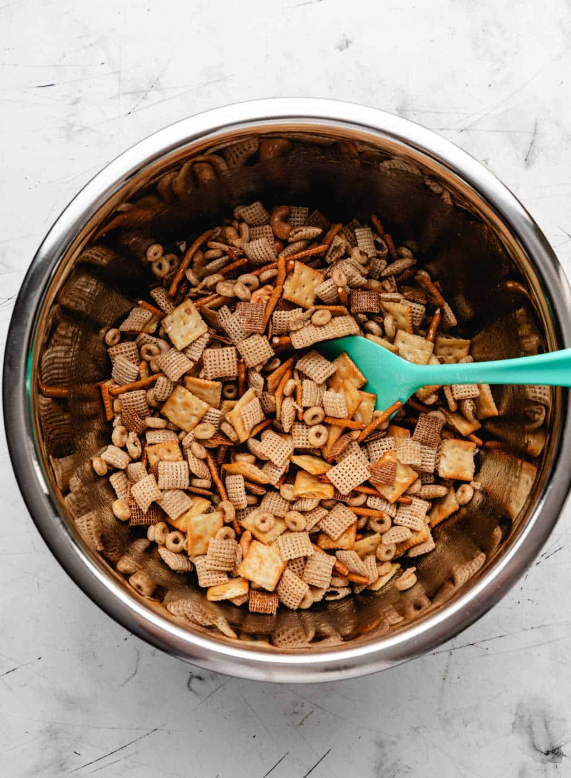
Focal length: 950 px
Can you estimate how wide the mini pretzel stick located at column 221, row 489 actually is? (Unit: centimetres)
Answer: 0.5 cm
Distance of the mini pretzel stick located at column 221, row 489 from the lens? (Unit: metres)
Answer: 0.530 m
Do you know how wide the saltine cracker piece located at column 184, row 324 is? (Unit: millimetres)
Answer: 25 mm
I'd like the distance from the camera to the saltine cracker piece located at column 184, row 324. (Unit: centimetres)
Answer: 53.7 cm
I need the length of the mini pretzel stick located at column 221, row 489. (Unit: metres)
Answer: 0.050 m
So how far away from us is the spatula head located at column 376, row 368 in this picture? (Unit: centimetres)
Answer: 53.7 cm
